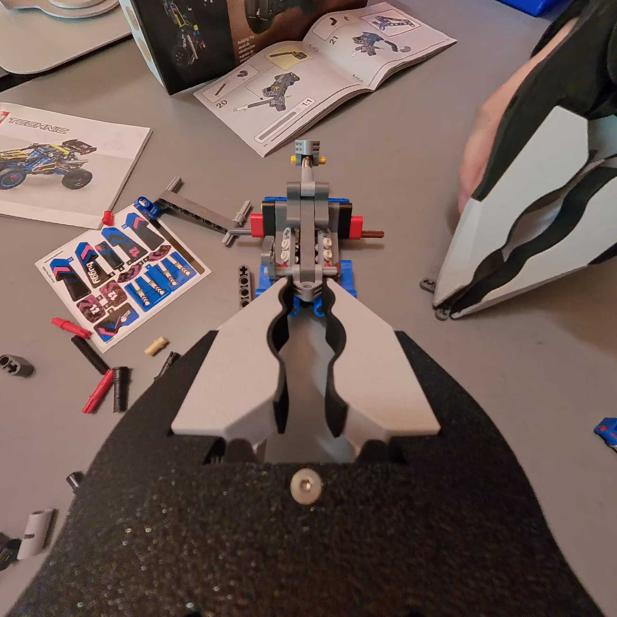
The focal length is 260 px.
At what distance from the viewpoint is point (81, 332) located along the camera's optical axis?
0.498ft

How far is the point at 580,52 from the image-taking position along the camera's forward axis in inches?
3.80

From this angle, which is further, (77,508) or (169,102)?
(169,102)

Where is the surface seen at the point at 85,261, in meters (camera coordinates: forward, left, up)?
(0.174, 0.150, 0.032)

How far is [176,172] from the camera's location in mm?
205

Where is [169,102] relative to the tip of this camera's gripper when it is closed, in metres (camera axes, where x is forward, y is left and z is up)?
(0.081, 0.125, 0.172)

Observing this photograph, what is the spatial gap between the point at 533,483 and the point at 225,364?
0.171m

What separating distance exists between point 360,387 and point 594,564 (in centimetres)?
16.6

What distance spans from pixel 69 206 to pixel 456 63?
0.382m

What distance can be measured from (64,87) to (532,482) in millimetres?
459

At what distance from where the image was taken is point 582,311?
17.2 cm

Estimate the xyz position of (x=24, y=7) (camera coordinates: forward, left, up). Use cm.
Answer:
(26.2, 28.8, 30.6)

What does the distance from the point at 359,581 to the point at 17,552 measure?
0.176 metres

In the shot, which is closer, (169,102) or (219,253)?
(219,253)

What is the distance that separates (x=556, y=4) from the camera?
12.52 inches

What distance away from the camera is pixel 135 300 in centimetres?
16.6

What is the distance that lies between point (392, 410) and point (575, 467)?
15.2 cm

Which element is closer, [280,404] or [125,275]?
[280,404]

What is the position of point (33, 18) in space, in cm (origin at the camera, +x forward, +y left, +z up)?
(26.4, 28.1, 29.6)

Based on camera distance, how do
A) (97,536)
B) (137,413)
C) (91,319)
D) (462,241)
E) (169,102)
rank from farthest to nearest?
(169,102) → (91,319) → (462,241) → (137,413) → (97,536)

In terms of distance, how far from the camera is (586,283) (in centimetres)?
18.0

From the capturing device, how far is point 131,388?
147mm

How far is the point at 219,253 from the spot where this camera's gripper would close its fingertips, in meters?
0.072

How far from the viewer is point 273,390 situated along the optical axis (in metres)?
0.073

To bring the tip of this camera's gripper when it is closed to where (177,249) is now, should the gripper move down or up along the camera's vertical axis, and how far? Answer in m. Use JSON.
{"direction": "up", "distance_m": 0.026}

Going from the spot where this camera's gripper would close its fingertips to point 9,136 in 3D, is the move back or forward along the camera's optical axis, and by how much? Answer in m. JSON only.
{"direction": "forward", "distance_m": 0.052}

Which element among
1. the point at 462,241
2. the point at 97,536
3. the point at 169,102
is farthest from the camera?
the point at 169,102
